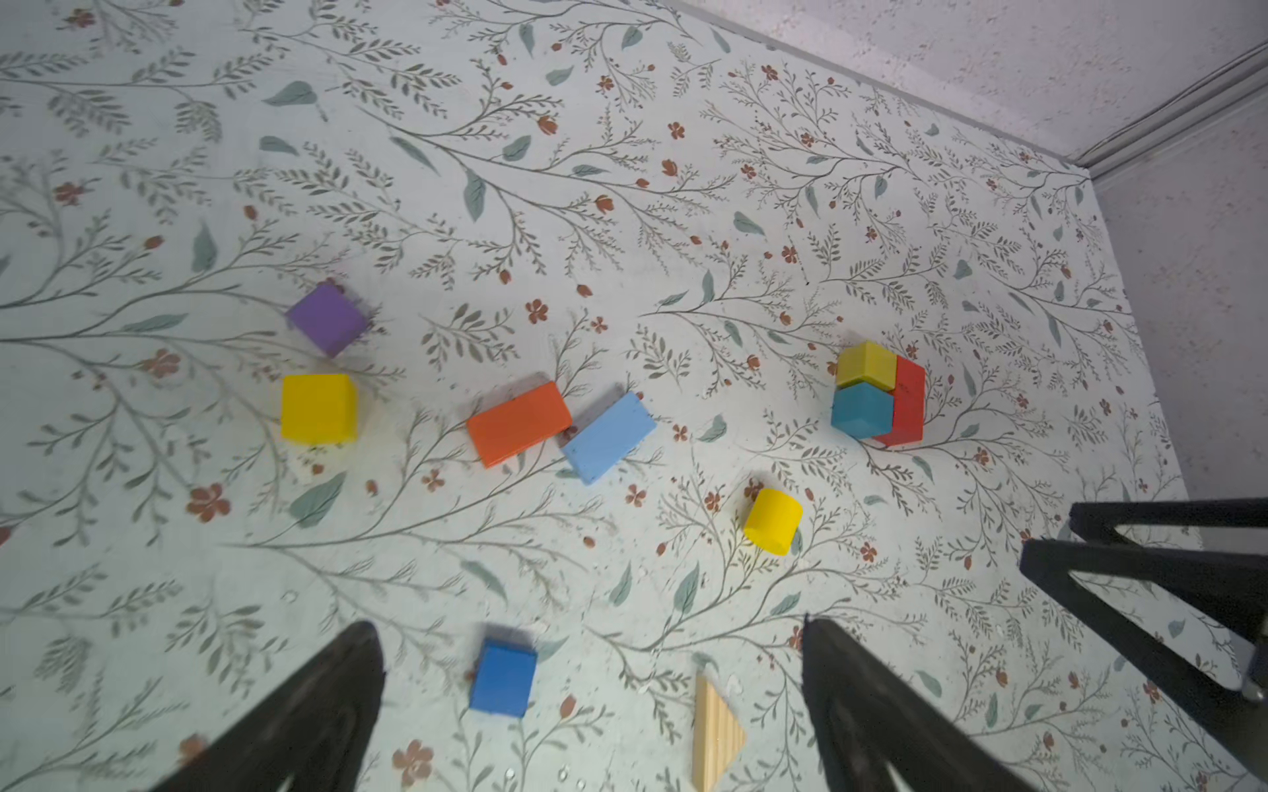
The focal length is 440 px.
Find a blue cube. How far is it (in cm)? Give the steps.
Pixel: (860, 402)
Edge pixels: (860, 439), (864, 383)
Size in the image = sqrt((864 - 860)^2 + (439 - 383)^2) = 56 px
Real size ≈ 4.2 cm
Depth = focal length * real size / size in the image = 440 * 4.2 / 56 = 33.0 cm
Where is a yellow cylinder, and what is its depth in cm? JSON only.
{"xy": [773, 521], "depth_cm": 29.2}
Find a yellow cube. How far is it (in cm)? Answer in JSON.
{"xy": [319, 397], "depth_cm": 23.1}
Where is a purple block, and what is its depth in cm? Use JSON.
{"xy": [323, 315], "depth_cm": 25.6}
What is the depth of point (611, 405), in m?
0.309
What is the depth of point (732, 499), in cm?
31.8
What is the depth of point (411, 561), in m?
0.251
